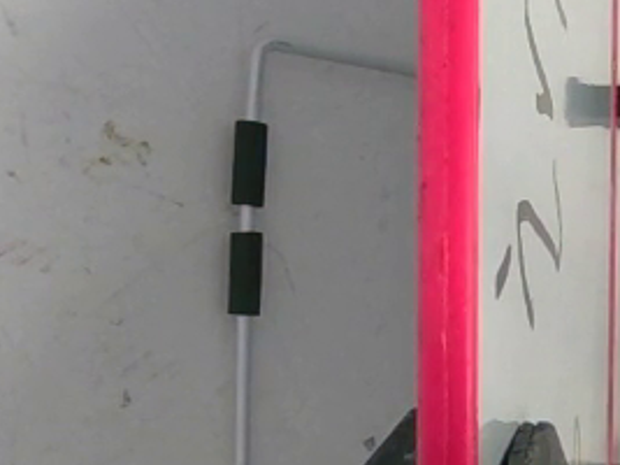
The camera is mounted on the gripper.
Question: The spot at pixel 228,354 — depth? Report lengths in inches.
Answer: about 12.9 inches

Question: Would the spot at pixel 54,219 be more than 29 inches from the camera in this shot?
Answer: nope

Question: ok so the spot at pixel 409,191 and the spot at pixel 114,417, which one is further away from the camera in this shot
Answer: the spot at pixel 409,191

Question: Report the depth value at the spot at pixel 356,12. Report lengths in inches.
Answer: about 13.9 inches

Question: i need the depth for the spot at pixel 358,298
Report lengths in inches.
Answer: about 13.7 inches

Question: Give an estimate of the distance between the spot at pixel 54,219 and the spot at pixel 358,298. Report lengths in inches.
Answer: about 4.0 inches

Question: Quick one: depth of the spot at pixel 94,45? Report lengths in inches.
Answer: about 12.3 inches

